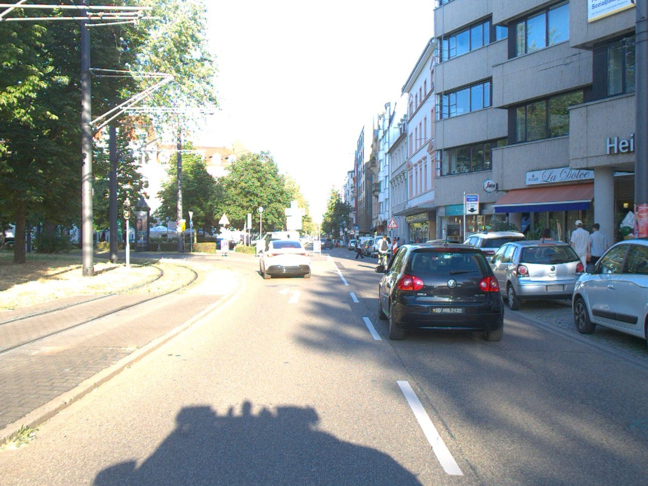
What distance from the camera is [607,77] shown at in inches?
873

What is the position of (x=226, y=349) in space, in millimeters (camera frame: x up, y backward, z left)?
(-1426, -9516, 1375)

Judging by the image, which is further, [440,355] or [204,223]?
[204,223]

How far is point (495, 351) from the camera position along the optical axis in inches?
379

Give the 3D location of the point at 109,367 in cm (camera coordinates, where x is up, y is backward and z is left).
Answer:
(-139, -792, 252)

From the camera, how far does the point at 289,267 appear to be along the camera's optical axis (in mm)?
25168

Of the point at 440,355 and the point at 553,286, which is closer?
the point at 440,355

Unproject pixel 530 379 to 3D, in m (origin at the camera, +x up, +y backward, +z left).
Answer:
(-1.46, -7.60, -2.31)

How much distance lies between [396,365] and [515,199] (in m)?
24.6

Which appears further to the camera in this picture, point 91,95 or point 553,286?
point 91,95

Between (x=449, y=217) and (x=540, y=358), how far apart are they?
135 feet

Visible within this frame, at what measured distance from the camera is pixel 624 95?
20970 millimetres

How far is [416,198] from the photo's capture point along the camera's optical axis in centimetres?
6157

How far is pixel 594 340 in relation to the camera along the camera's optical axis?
35.0 feet

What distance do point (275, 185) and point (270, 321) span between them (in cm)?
5674

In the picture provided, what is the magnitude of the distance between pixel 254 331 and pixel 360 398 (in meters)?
4.99

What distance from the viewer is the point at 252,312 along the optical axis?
14.2m

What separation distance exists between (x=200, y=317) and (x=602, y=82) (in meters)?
16.3

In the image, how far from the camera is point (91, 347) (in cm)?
929

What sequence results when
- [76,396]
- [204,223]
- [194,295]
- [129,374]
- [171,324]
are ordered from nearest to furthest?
[76,396], [129,374], [171,324], [194,295], [204,223]

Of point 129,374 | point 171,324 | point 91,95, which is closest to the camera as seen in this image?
point 129,374

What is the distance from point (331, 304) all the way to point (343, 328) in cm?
420

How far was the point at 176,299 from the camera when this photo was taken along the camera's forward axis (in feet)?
54.5
